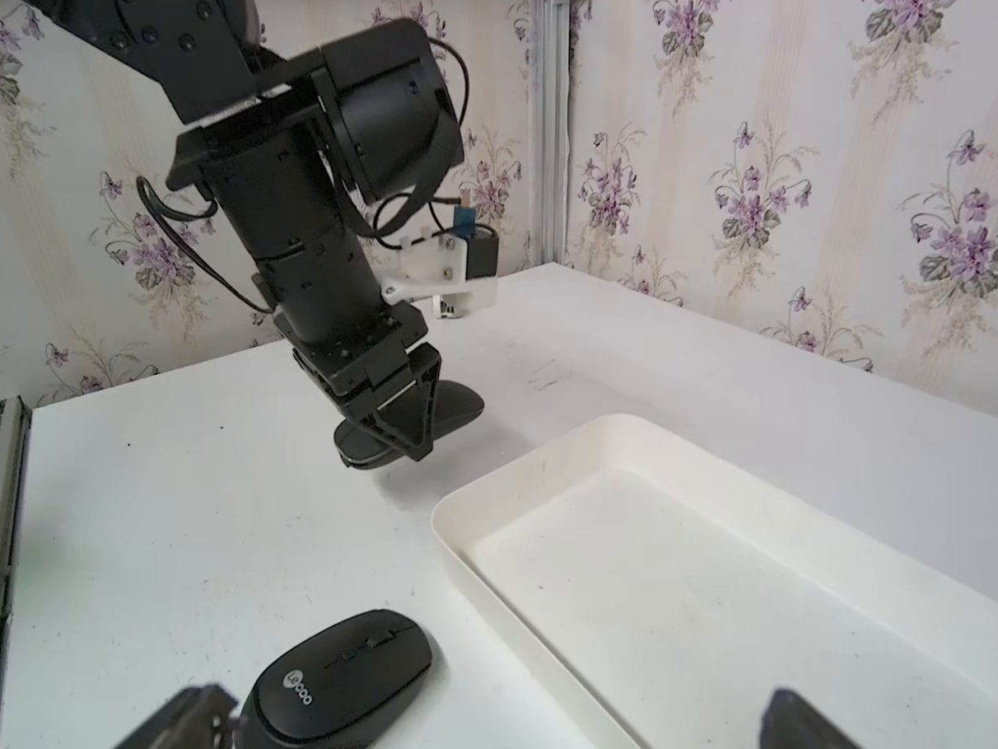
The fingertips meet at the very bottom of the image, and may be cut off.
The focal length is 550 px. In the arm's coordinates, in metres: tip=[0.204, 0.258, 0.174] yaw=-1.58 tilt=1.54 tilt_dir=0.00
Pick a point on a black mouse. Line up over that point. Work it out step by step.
Black mouse: pixel (453, 410)
Going straight down, the gripper lands: below the image
Gap right in the image: about -0.025 m
Gap up in the image: about 0.291 m
Image right, in the arm's axes = (cos(yaw), sin(yaw)) = (cos(-1.58), sin(-1.58)) = (-0.009, -1.000)
Image up, in the arm's axes = (-sin(yaw), cos(yaw)) = (1.000, -0.009)
Move = gap right * image right + gap up * image up = -0.025 * (-0.009, -1.000) + 0.291 * (1.000, -0.009) = (0.291, 0.022) m
Target = tip + move = (0.204, 0.258) + (0.291, 0.022) = (0.495, 0.280) m
Length of the move = sqrt(0.291^2 + 0.022^2) = 0.292 m
Lined up already (within 0.02 m)? 0.292 >= 0.02, so no
